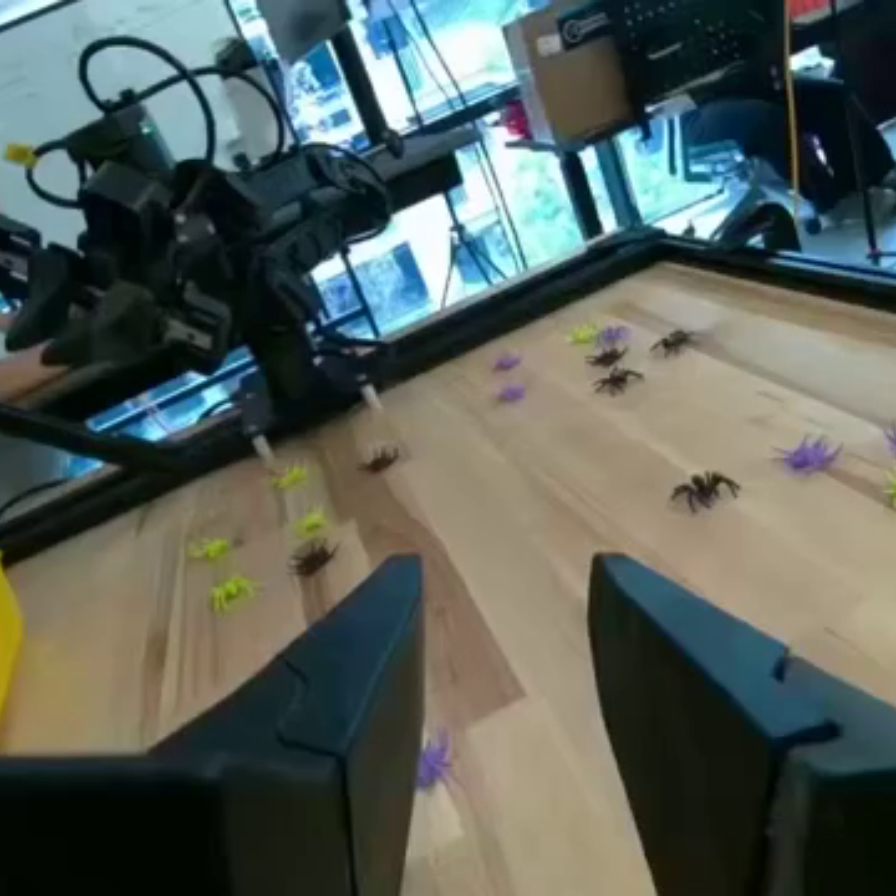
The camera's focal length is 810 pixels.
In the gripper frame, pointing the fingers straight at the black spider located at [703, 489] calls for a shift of 12.6 centimeters to the right and 11.2 centimeters down.
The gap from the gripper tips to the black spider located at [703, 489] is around 33.5 centimeters.
